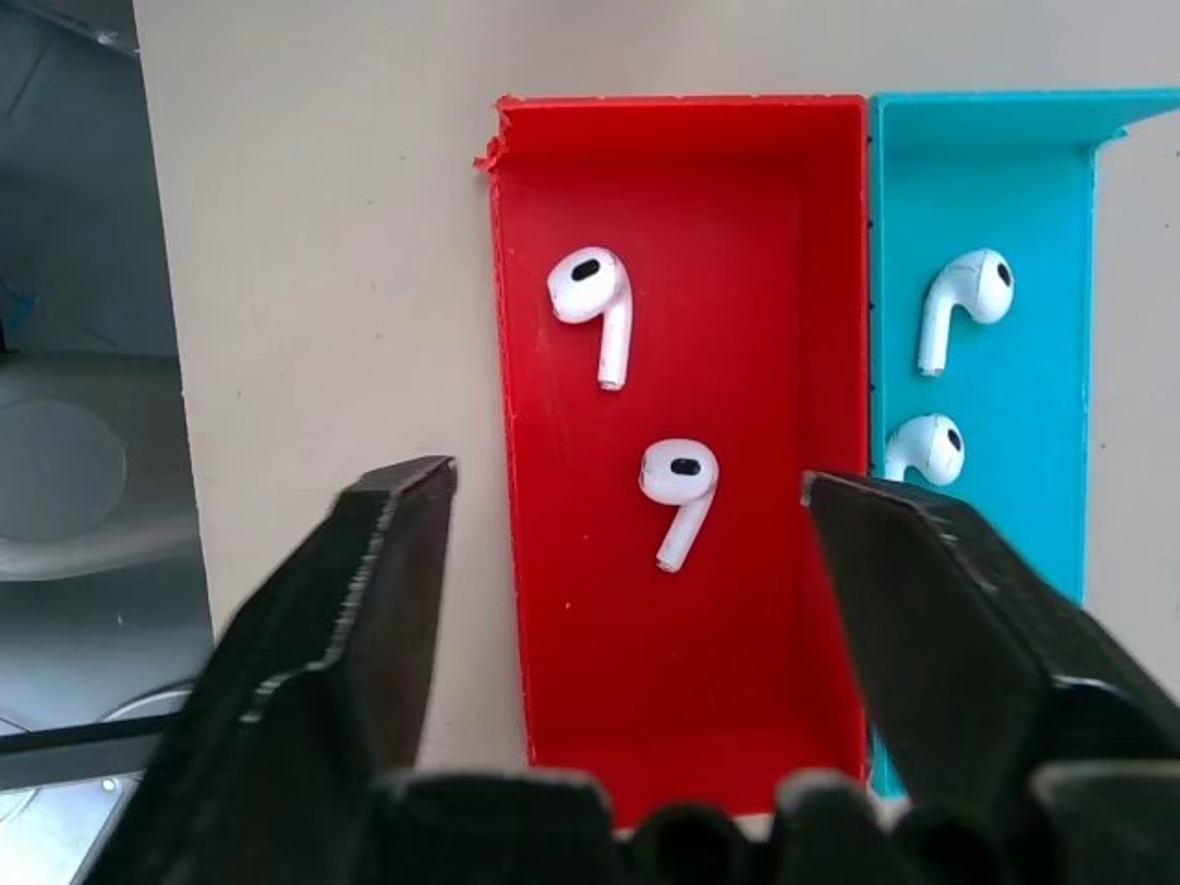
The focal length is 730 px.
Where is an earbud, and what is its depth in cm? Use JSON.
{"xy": [587, 281], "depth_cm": 15.7}
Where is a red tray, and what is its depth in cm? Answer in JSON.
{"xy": [697, 683], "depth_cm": 18.0}
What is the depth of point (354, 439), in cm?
17.0
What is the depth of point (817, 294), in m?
0.17
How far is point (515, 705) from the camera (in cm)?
17.9
